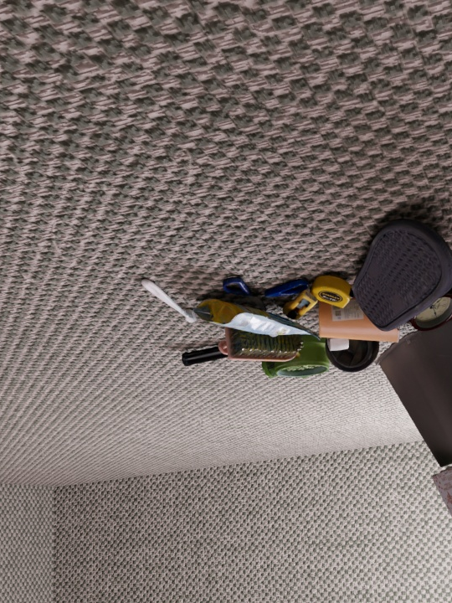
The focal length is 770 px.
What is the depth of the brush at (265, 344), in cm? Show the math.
Edge pixels: (219, 343), (299, 350)
True size across the line of sight ≈ 13.7 cm
Apparent size = √((299 − 219)² + (350 − 343)²) = 80 px
Distance = focal length × true size ÷ apparent size = 770 × 13.7 ÷ 80 = 131.9 cm
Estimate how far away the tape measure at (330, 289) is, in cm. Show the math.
Edge pixels: (311, 283), (351, 298)
True size across the line of sight ≈ 6.1 cm
Apparent size = √((351 − 311)² + (298 − 283)²) = 43 px
Distance = focal length × true size ÷ apparent size = 770 × 6.1 ÷ 43 = 109.2 cm
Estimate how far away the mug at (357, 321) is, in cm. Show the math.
Edge pixels: (318, 324), (398, 330)
True size across the line of sight ≈ 12.4 cm
Apparent size = √((398 − 318)² + (330 − 324)²) = 80 px
Distance = focal length × true size ÷ apparent size = 770 × 12.4 ÷ 80 = 119.3 cm
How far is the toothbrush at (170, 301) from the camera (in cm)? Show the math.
Edge pixels: (141, 279), (196, 321)
True size across the line of sight ≈ 10.0 cm
Apparent size = √((196 − 141)² + (321 − 279)²) = 69 px
Distance = focal length × true size ÷ apparent size = 770 × 10.0 ÷ 69 = 111.6 cm
